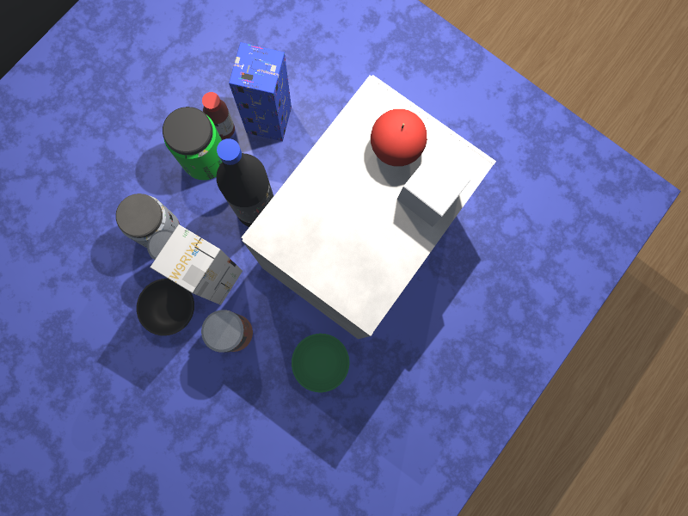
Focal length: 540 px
Check which of the cube @ (433, 188) and the can @ (226, 331) is farther from the camera.
can
Measure how far the box @ (261, 90) and the can @ (226, 331) are from each other. Report lengths in centimetres.
37.7
Estimate the true distance between the bowl @ (164, 307) and the spot at pixel (133, 248). Report lengths in centimetres.
12.5
Depth-wise, the bowl @ (164, 307) or the box @ (261, 90): which comes first?
box
what is distance of the spot at pixel (325, 303) to the camera
Report lengths in centimetres.
72.7
I need the depth offset of the spot at pixel (667, 135) relative to the spot at pixel (411, 13), please. Report lengths in centimetres.
74.8
